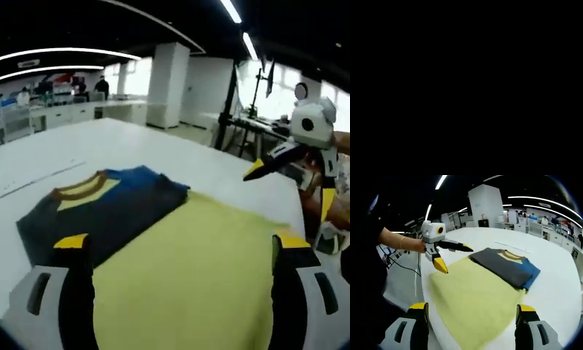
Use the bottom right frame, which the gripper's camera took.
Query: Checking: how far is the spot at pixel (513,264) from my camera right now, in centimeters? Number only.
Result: 30.3
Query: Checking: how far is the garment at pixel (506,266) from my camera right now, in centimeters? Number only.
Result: 30.0
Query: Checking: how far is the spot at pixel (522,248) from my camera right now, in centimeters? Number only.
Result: 42.8
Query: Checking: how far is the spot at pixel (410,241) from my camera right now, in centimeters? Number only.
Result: 22.4
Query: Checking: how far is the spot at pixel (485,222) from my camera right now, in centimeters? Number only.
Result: 245.9
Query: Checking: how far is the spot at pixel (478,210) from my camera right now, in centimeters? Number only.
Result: 252.4
